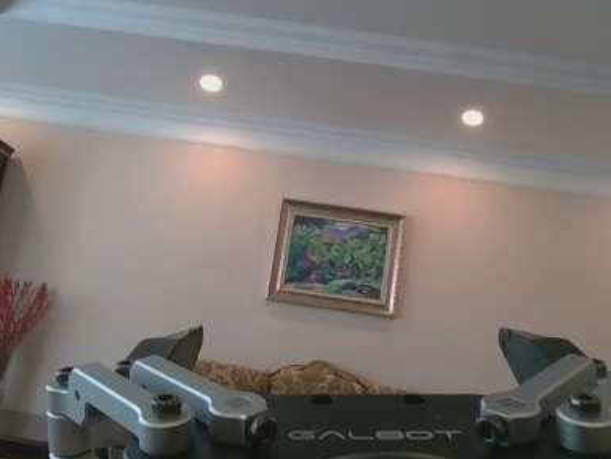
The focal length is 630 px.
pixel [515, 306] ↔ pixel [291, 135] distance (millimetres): 1791
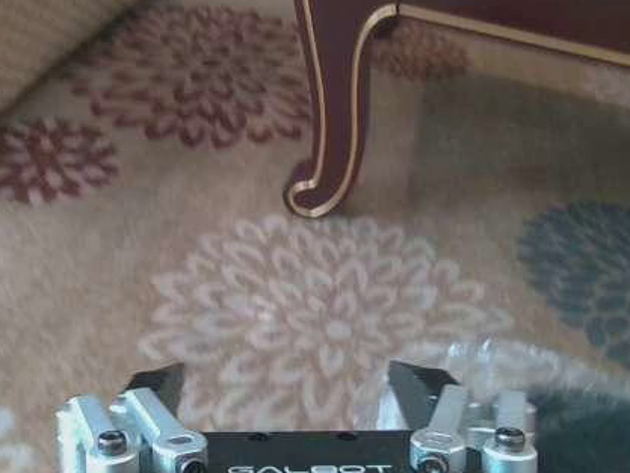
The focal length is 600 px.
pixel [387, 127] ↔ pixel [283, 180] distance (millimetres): 270
